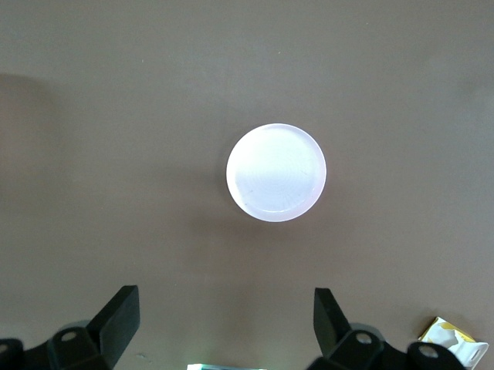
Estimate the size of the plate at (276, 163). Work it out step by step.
Physical size ≈ 18.4 cm
Edge pixels: (241, 208), (311, 138)
Apparent size = sqrt((311 - 241)^2 + (208 - 138)^2) = 99 px
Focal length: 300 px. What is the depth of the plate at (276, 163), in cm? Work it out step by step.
Depth = focal length * physical size / apparent size = 300 * 18.4 / 99 = 55.8 cm
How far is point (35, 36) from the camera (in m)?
0.509
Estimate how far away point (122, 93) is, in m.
0.532
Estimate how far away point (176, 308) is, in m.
0.629
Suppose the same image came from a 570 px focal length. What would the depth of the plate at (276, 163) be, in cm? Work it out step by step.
Depth = focal length * physical size / apparent size = 570 * 18.4 / 99 = 105.9 cm
